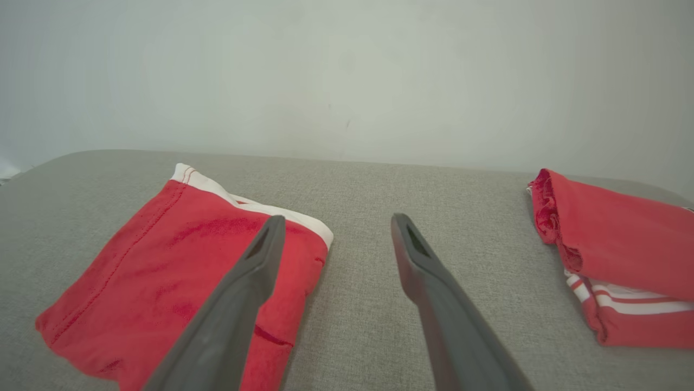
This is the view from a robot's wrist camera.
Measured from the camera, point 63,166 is 42.3 cm away.
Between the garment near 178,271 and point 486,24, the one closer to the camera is the garment near 178,271.
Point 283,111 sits 51.3 cm from the camera.
